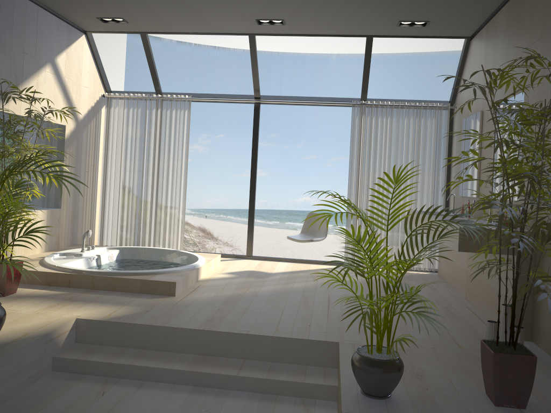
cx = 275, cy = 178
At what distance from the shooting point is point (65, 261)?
475cm

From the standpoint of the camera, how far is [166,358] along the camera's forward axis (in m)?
3.14

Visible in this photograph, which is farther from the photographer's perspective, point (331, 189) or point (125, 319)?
point (331, 189)

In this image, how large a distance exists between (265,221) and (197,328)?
43.4 ft

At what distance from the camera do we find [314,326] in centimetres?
344

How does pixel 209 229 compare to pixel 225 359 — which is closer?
pixel 225 359

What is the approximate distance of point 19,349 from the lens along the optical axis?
2742mm

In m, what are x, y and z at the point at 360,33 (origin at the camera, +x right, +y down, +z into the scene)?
(0.96, -1.63, 5.38)

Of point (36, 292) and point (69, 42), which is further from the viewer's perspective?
point (69, 42)

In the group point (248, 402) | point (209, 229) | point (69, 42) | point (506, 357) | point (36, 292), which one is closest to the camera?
point (506, 357)

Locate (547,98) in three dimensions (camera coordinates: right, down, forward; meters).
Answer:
(1.89, -0.55, 3.31)

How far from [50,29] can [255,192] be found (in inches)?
119

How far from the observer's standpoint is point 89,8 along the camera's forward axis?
197 inches

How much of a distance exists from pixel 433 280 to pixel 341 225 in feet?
35.5

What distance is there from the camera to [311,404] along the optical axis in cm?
280

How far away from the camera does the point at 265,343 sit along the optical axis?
318cm

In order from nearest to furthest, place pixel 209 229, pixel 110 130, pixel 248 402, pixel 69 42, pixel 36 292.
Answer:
pixel 248 402, pixel 36 292, pixel 69 42, pixel 110 130, pixel 209 229

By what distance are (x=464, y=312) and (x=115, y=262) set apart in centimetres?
370

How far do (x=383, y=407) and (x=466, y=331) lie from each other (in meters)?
1.58

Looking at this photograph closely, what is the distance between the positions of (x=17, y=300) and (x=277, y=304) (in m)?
2.05

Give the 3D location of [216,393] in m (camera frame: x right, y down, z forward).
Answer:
(-0.36, 1.30, 2.87)

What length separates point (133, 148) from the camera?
250 inches

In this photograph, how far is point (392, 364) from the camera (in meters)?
2.28
